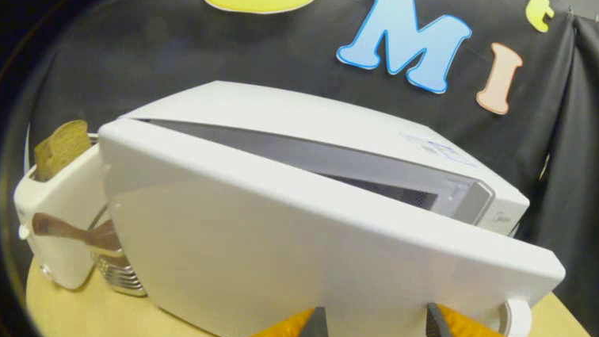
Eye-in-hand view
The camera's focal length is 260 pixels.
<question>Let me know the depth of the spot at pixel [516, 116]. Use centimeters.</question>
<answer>The depth is 70.0 cm.</answer>
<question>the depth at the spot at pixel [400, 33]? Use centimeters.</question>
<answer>I'd estimate 56.7 cm.</answer>
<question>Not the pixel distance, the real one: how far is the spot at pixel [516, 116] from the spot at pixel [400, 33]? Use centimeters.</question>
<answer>Roughly 60.5 cm.</answer>
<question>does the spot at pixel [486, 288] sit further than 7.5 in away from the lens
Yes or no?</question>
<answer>No.</answer>
